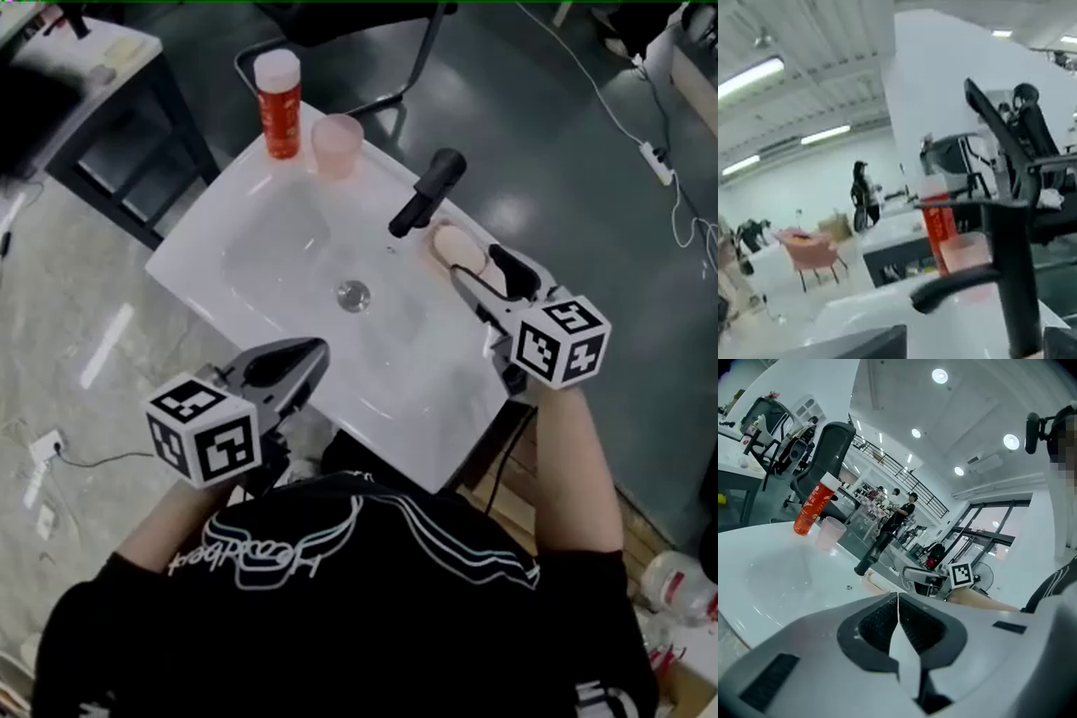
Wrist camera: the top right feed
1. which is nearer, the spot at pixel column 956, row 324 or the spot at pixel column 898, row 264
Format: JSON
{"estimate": "spot at pixel column 956, row 324"}
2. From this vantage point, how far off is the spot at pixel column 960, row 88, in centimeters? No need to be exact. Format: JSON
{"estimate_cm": 326}
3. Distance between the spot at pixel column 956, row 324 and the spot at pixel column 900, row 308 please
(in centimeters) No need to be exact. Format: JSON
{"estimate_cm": 15}
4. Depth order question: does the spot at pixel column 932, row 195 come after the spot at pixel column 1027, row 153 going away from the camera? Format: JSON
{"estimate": false}
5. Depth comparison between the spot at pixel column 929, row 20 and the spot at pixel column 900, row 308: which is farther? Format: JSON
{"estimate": "spot at pixel column 929, row 20"}
